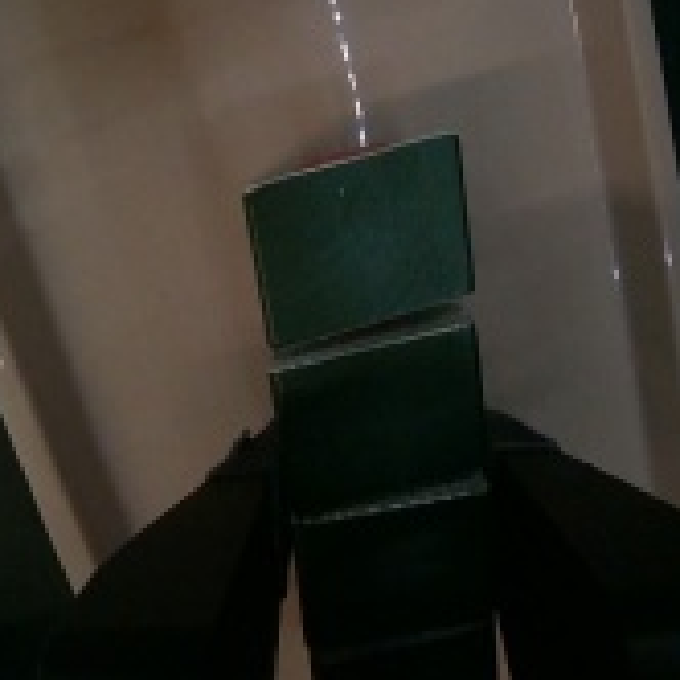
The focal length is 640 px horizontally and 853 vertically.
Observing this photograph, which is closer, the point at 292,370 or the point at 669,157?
the point at 292,370

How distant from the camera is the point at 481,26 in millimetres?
149

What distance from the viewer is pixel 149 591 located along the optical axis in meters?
0.080

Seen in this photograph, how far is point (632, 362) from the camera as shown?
165 mm

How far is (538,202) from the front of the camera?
0.156m

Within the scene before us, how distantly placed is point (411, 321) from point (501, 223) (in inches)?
2.19

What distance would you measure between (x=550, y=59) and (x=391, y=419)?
8.4 cm

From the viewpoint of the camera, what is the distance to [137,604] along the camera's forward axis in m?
0.078

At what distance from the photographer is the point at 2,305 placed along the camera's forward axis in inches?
5.28

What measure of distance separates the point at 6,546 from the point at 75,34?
88 mm

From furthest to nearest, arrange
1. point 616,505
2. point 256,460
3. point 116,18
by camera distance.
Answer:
1. point 116,18
2. point 256,460
3. point 616,505

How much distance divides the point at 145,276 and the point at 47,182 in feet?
0.082

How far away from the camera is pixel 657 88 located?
148 millimetres

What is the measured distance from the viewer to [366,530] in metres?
0.112

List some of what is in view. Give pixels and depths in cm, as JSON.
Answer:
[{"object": "flat pink tray", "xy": [190, 92], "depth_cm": 14.1}, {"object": "dark green toy sushi roll", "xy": [366, 256], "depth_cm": 10.8}]

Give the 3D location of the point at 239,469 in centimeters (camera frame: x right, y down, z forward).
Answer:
(-1.8, 1.7, 11.3)

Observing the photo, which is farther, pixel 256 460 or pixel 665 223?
pixel 665 223

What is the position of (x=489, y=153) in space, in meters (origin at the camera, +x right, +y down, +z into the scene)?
(0.036, -0.033, 0.153)
